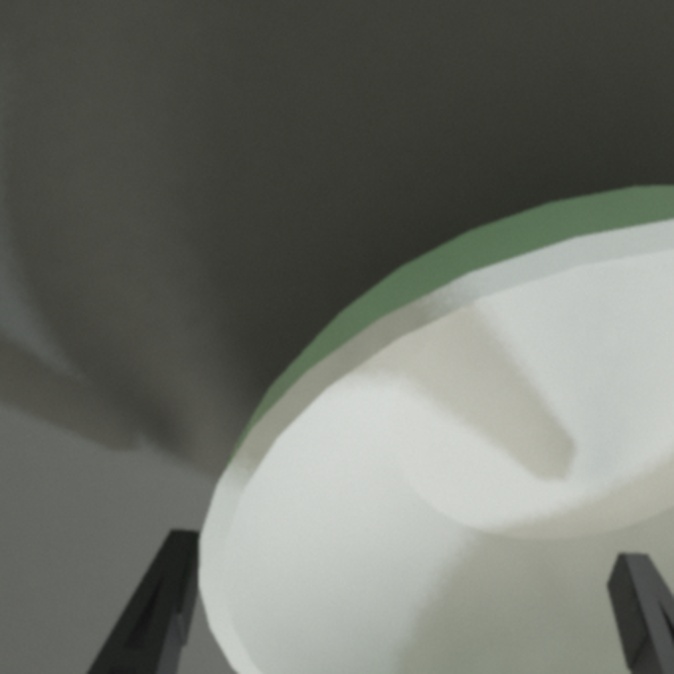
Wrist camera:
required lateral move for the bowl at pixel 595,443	Right.
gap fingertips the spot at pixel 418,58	75 millimetres.
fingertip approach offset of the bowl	13 millimetres.
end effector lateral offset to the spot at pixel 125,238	41 millimetres to the left.
